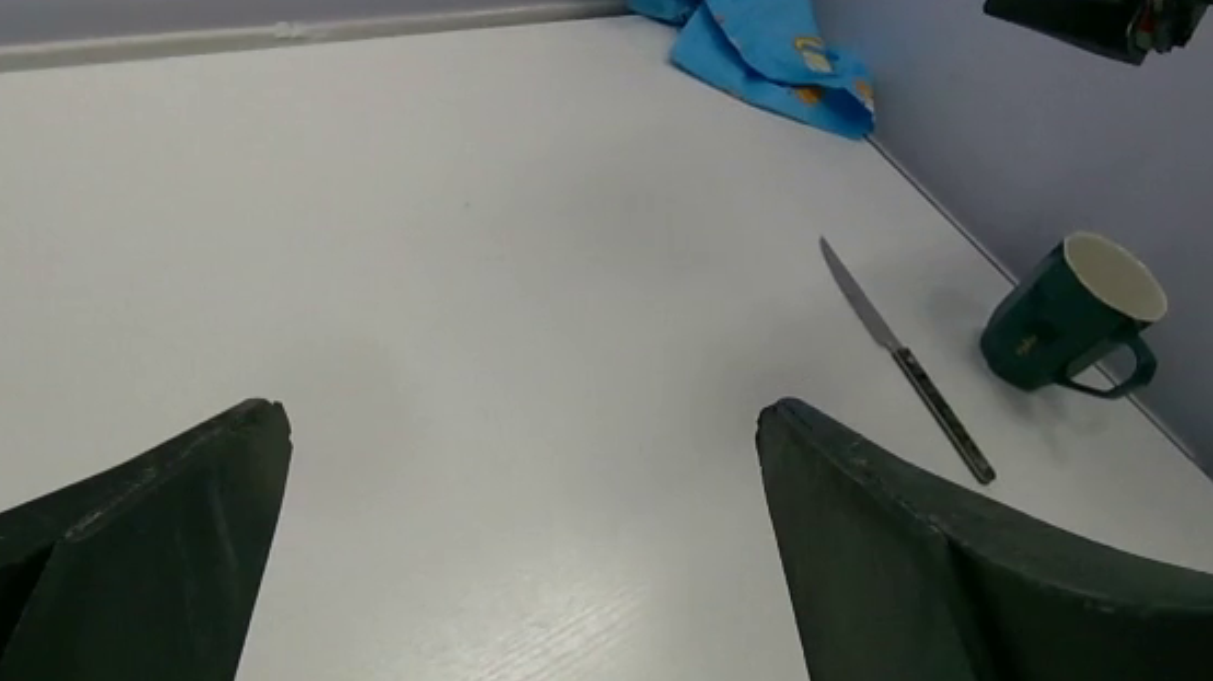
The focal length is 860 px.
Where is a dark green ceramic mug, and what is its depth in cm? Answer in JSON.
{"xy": [1087, 301], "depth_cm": 59.1}
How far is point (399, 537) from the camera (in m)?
0.437
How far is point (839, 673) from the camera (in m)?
0.107
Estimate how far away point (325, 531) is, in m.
0.427
